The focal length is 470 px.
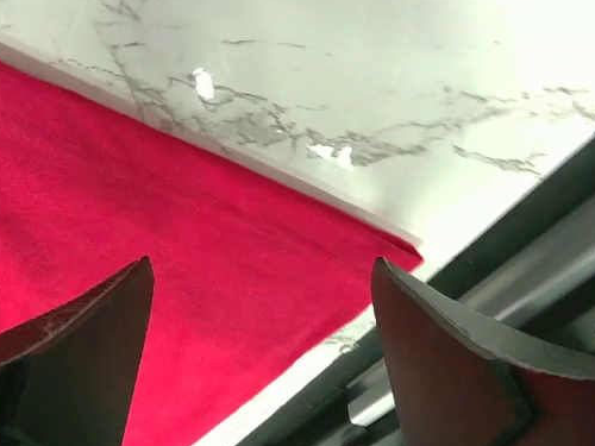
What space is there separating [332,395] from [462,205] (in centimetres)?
13.5

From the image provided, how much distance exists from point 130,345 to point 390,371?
0.070 m

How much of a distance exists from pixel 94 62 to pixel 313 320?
0.411 ft

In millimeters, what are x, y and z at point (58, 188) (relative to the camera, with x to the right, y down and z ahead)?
(-78, -11, 145)

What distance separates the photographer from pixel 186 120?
133mm

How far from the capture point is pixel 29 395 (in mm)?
70

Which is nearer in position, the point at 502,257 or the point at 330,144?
the point at 330,144

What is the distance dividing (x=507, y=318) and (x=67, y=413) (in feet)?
0.506

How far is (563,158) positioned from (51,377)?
5.81 inches

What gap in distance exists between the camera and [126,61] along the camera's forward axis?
12.1cm

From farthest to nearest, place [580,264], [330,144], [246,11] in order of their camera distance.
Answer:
[580,264] → [330,144] → [246,11]

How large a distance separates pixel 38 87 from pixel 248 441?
0.226 meters

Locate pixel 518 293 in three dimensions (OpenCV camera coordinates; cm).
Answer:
(8.0, 2.5, 17.4)

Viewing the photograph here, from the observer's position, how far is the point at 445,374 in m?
0.090

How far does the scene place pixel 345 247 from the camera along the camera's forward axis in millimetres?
166

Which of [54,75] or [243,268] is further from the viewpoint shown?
[243,268]

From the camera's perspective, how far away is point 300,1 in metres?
0.113

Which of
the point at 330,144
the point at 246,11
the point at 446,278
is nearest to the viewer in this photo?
the point at 246,11

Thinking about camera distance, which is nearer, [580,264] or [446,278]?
[580,264]

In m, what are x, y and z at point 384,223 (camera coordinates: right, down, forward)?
(0.029, 0.000, 0.161)

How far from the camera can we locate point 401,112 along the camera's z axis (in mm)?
134

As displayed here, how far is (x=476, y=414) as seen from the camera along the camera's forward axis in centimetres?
7.8

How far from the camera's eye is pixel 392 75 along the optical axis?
126mm
